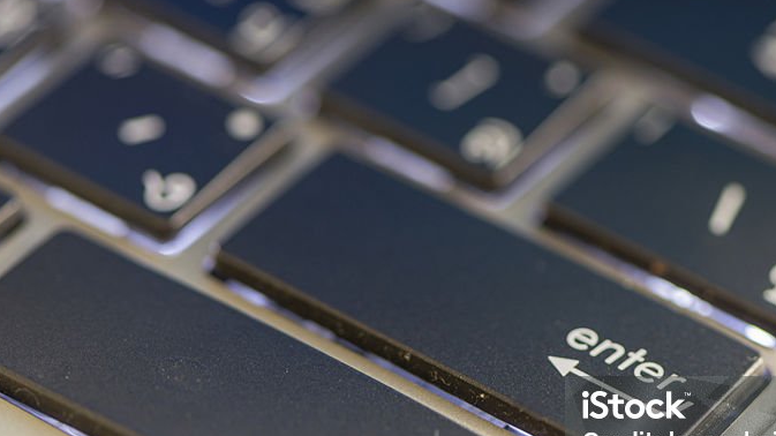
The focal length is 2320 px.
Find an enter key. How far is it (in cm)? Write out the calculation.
Location: (495, 317)
Opposite edges: (258, 218), (726, 421)
Apparent size = √((726 − 258)² + (421 − 218)²) = 510 px
Physical size ≈ 3.2 cm
Depth = focal length × physical size / apparent size = 2320 × 3.2 / 510 = 14.6 cm
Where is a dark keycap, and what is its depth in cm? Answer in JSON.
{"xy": [273, 434], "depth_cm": 14.0}
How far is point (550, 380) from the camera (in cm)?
14.2
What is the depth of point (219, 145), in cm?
15.7
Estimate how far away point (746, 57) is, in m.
0.17
